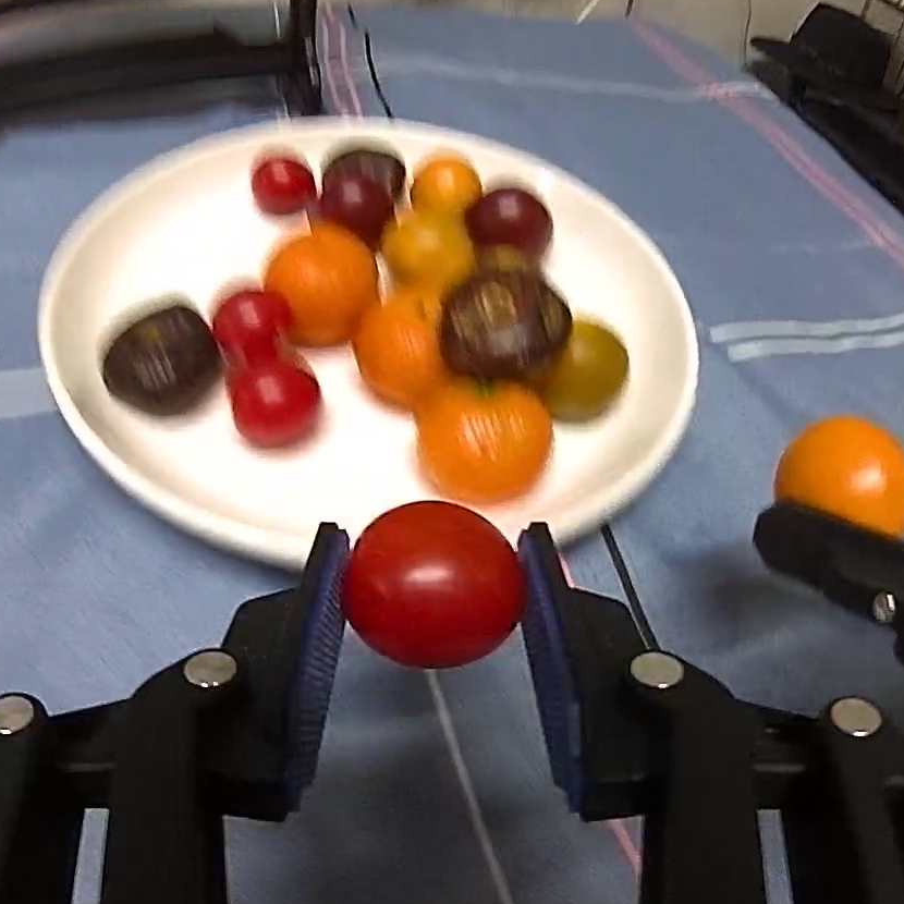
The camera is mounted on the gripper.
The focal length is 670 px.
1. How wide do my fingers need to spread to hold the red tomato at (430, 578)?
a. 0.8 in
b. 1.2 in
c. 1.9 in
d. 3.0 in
b
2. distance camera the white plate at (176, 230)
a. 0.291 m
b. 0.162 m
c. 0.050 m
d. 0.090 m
a
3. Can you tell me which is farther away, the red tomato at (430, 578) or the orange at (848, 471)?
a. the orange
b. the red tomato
a
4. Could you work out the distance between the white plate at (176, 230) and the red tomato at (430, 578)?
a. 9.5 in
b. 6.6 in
a
